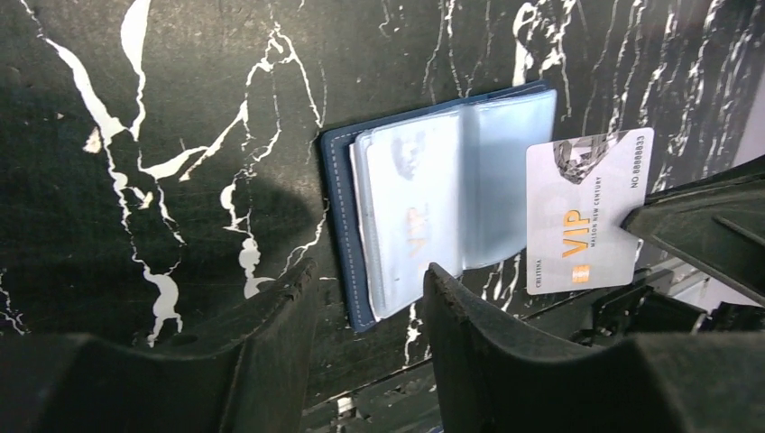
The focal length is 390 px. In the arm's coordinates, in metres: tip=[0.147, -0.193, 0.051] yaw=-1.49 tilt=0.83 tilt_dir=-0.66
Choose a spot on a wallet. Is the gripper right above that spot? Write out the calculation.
Wallet: at (426, 164)
Going straight down, the gripper lands at: (320, 239)
Error right in the image ≈ 0.051 m
Error up in the image ≈ 0.032 m
Image right, in the arm's axes = (cos(yaw), sin(yaw)) = (cos(-1.49), sin(-1.49)) = (0.081, -0.997)
Image up, in the arm's axes = (-sin(yaw), cos(yaw)) = (0.997, 0.081)
Move = error right · image right + error up · image up = 0.051 · (0.081, -0.997) + 0.032 · (0.997, 0.081) = (0.036, -0.048) m
Target = tip + move = (0.147, -0.193) + (0.036, -0.048) = (0.183, -0.241) m
Distance to move = √(0.036² + (-0.048)²) = 0.060 m
Lined up (within 0.02 m)? 0.060 ≥ 0.02, so no
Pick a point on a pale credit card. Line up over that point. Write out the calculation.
Pale credit card: at (588, 170)
Going straight down, the gripper lands at: (320, 239)
Error right in the image ≈ 0.101 m
Error up in the image ≈ 0.031 m
Image right, in the arm's axes = (cos(yaw), sin(yaw)) = (cos(-1.49), sin(-1.49)) = (0.081, -0.997)
Image up, in the arm's axes = (-sin(yaw), cos(yaw)) = (0.997, 0.081)
Move = error right · image right + error up · image up = 0.101 · (0.081, -0.997) + 0.031 · (0.997, 0.081) = (0.039, -0.098) m
Target = tip + move = (0.147, -0.193) + (0.039, -0.098) = (0.186, -0.291) m
Distance to move = √(0.039² + (-0.098)²) = 0.105 m
Already lined up (within 0.02 m)? 0.105 ≥ 0.02, so no
